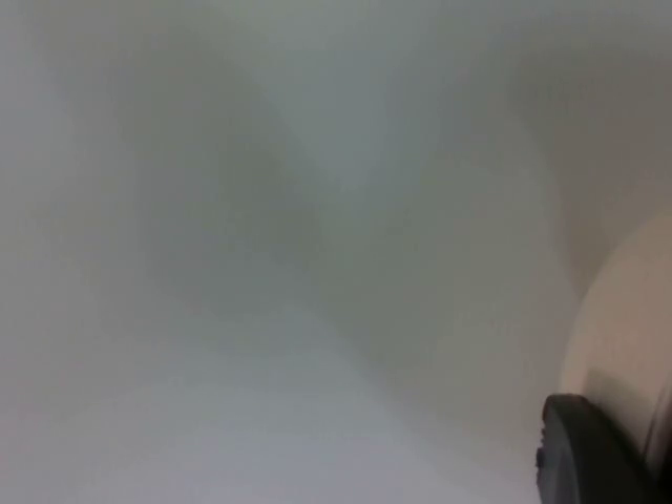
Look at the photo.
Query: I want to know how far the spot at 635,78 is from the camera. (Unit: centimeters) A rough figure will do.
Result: Roughly 20 centimeters.
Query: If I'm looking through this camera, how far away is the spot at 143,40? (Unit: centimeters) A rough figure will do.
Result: Depth: 20 centimeters.
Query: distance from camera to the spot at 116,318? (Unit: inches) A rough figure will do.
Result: Roughly 8 inches.
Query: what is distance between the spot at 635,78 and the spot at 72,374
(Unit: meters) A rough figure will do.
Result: ~0.20 meters
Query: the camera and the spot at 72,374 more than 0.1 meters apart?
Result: Yes
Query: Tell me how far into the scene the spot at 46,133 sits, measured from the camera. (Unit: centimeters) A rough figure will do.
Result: Maybe 20 centimeters.
